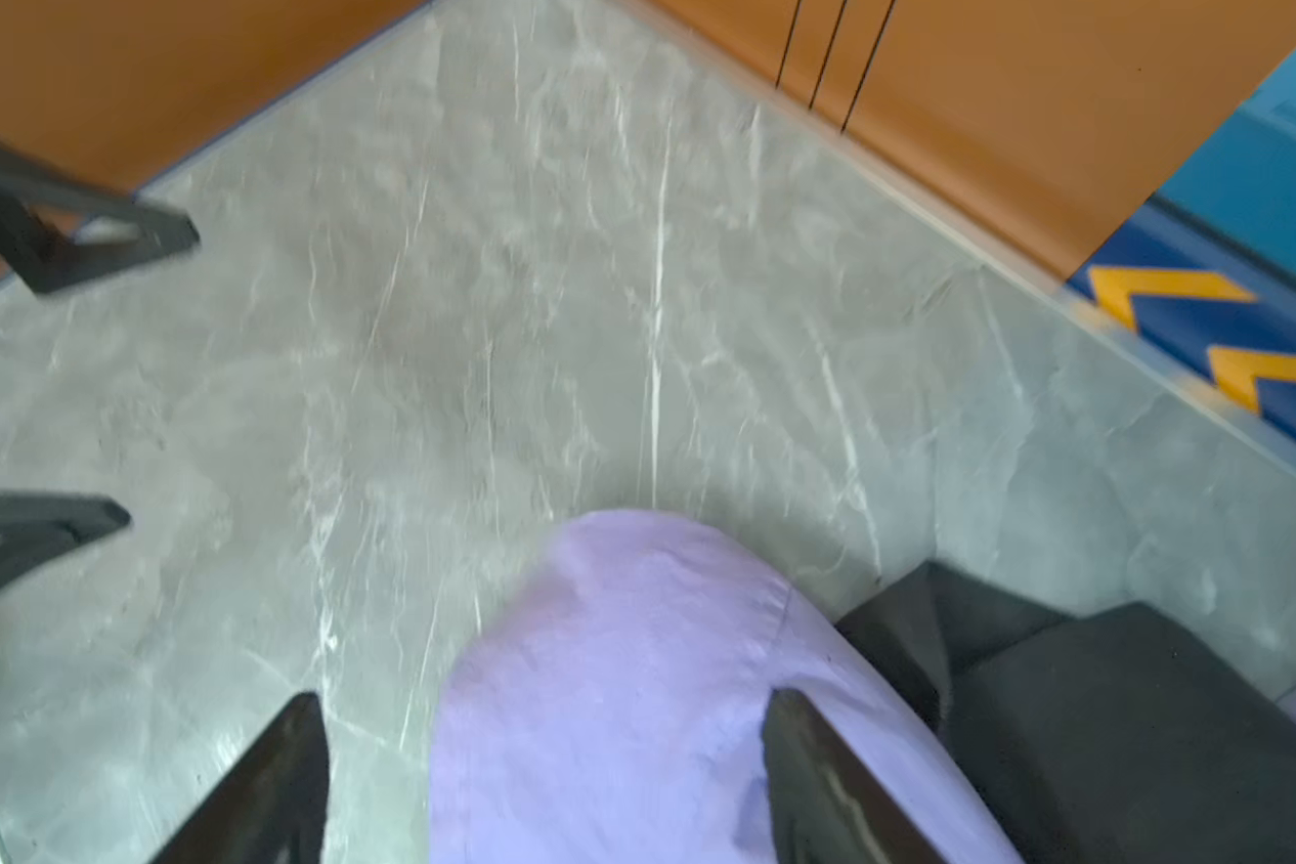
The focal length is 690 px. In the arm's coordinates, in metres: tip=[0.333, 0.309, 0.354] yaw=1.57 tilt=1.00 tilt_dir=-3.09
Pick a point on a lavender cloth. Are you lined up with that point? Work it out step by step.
Lavender cloth: at (614, 729)
Going straight down, the gripper lands at: (592, 755)
Offset right in the picture ≈ 0.012 m
Offset up in the picture ≈ 0.009 m
Picture right, in the arm's axes = (cos(yaw), sin(yaw)) = (cos(1.57), sin(1.57)) = (0.001, 1.000)
Picture up, in the arm's axes = (-sin(yaw), cos(yaw)) = (-1.000, 0.001)
Move = offset right × picture right + offset up × picture up = 0.012 × (0.001, 1.000) + 0.009 × (-1.000, 0.001) = (-0.009, 0.012) m
Goal = tip + move = (0.333, 0.309) + (-0.009, 0.012) = (0.324, 0.321) m
Distance to move = √((-0.009)² + 0.012²) = 0.015 m
Lined up (within 0.02 m)? 0.015 < 0.02, so yes
